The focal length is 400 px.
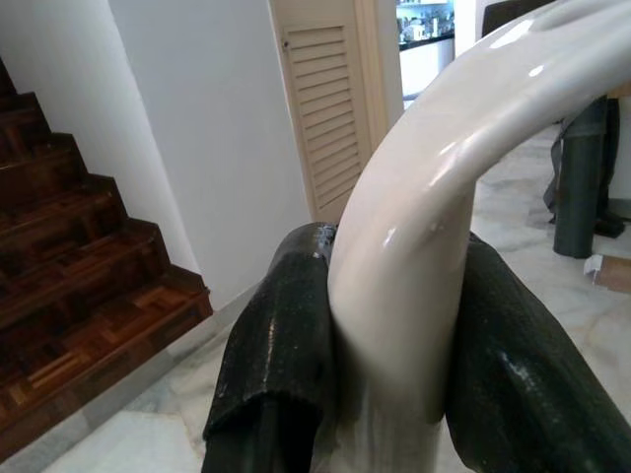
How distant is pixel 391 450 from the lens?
0.230 ft

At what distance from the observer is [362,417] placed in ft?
0.218

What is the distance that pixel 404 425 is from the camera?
6.8 cm

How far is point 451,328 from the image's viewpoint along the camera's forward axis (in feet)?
0.201

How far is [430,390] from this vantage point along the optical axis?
0.215ft

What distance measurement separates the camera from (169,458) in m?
0.929

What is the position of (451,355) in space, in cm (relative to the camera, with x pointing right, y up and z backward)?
(2.1, -2.0, -6.4)

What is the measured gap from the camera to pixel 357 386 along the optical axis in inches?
2.53

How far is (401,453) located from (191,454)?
103.7 centimetres

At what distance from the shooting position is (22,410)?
2.997 ft

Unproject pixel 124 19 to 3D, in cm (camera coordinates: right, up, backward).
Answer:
(-46.4, 50.6, -96.1)

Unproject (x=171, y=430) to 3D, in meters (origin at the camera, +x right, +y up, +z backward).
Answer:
(-0.365, -0.501, -0.992)

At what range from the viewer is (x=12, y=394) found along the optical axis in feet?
3.138
